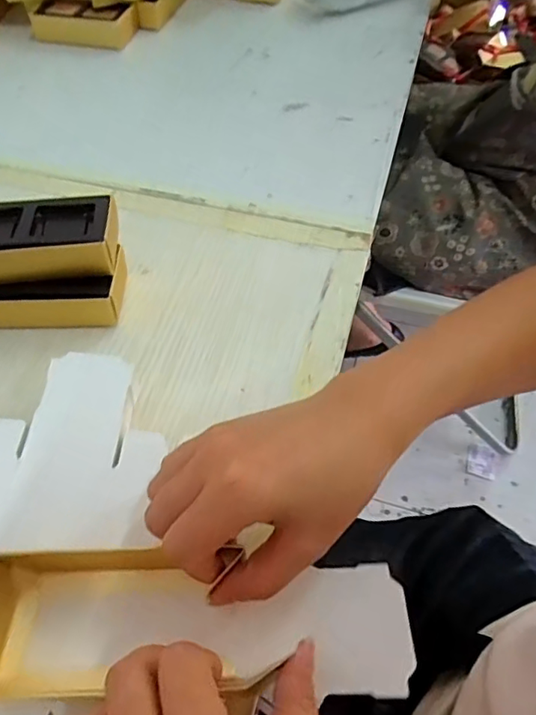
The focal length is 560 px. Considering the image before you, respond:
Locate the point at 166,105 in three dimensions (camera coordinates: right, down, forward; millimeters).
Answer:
(-119, -294, 635)

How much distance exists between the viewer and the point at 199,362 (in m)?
0.38

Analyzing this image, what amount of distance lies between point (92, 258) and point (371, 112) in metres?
0.34

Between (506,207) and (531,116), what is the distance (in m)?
0.12

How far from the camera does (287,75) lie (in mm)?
599

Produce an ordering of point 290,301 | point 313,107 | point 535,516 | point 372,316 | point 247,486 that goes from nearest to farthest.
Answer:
point 247,486
point 290,301
point 313,107
point 372,316
point 535,516

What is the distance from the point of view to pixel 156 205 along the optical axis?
1.571 ft

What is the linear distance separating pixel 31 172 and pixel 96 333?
20.8 cm

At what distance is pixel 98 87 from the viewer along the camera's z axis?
2.073 feet

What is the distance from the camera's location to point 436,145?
86.2 centimetres

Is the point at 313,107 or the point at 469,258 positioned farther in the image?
the point at 469,258

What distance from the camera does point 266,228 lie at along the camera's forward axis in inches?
18.29

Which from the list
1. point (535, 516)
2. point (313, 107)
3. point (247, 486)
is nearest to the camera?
point (247, 486)

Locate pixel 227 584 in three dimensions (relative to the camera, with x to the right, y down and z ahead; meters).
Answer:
(-0.018, 0.098, 0.241)

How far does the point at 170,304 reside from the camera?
41.7cm

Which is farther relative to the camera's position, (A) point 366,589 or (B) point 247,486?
(A) point 366,589

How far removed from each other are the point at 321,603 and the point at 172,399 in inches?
6.38

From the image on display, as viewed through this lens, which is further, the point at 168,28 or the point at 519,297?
the point at 168,28

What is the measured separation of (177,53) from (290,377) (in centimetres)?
47.0

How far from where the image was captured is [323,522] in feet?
0.76

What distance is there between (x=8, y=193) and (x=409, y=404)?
40.5 centimetres

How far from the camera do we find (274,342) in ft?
1.30

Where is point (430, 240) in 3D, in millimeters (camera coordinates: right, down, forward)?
(221, -162, 785)
